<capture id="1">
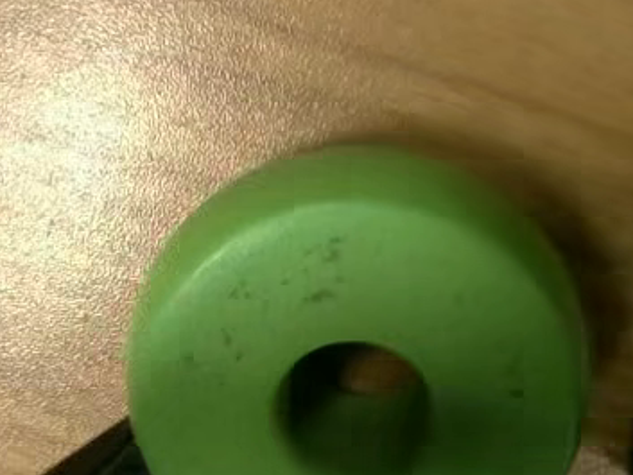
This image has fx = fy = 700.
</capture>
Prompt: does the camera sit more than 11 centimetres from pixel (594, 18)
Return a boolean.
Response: false

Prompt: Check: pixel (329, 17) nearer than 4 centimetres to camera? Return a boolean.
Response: false

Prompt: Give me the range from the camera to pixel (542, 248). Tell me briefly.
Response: Approximately 7.5 centimetres.

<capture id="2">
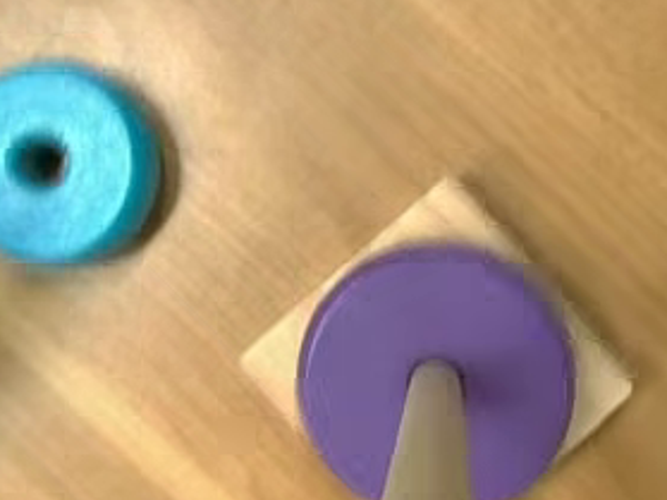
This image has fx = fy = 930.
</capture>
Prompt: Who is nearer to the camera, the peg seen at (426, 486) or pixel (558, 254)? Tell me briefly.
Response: The peg seen at (426, 486), I think.

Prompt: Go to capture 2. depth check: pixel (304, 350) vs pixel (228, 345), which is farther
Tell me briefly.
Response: I'd go with pixel (228, 345).

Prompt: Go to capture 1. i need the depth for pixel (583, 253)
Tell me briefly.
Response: Approximately 8.6 centimetres.

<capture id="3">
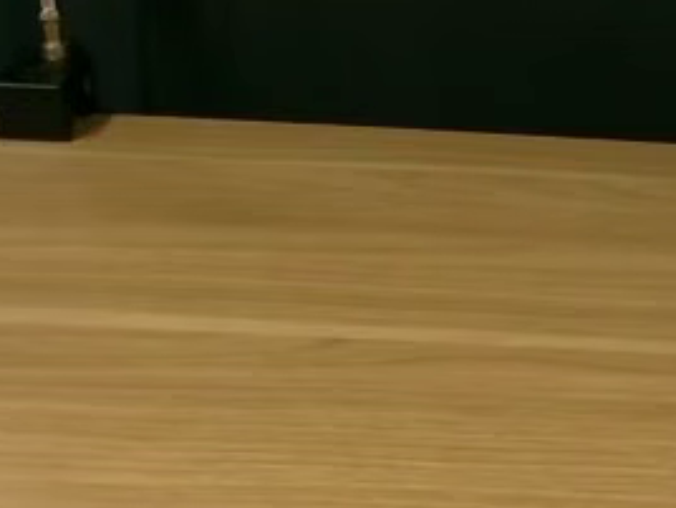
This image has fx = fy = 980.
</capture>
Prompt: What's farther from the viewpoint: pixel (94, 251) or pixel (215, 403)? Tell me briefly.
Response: I'd go with pixel (94, 251).

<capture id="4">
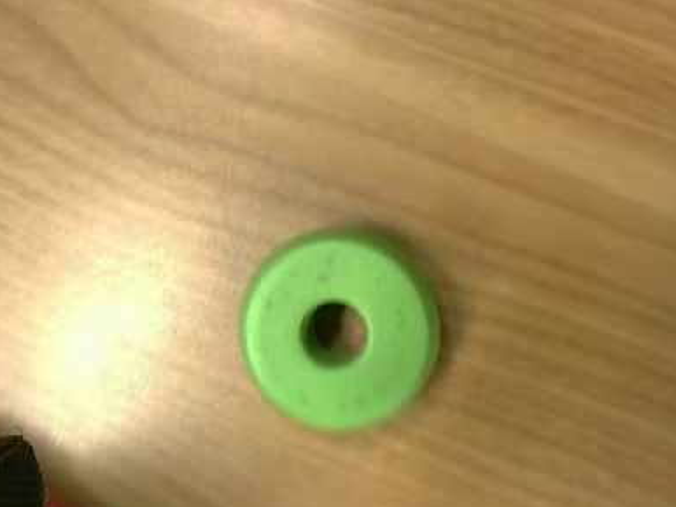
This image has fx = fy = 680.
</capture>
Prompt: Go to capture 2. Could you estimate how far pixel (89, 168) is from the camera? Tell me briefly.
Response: That's 28.2 centimetres.

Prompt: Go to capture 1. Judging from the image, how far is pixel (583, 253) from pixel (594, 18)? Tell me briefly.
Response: Close to 2.9 centimetres.

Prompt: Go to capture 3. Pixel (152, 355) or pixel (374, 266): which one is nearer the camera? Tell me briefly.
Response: Pixel (152, 355), it seems.

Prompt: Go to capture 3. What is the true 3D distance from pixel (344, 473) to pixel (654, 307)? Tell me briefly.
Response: Looks like 18.1 centimetres.

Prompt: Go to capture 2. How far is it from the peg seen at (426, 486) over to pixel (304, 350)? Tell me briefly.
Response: That's roughly 11.3 centimetres.

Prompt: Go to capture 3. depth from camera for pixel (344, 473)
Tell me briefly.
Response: About 34.2 centimetres.

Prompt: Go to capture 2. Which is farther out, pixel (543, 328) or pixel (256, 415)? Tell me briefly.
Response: Pixel (256, 415).

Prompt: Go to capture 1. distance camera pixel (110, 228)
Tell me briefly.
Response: Its depth is about 9.3 centimetres.

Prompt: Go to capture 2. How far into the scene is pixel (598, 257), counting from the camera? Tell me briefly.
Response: Depth: 28.5 centimetres.

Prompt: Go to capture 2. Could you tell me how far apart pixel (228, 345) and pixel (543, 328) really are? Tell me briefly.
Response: Best guess: 10.3 centimetres.

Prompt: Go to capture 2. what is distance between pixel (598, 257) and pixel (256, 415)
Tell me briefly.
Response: The distance is about 11.8 centimetres.

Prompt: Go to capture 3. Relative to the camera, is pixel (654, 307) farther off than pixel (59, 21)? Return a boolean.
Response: false

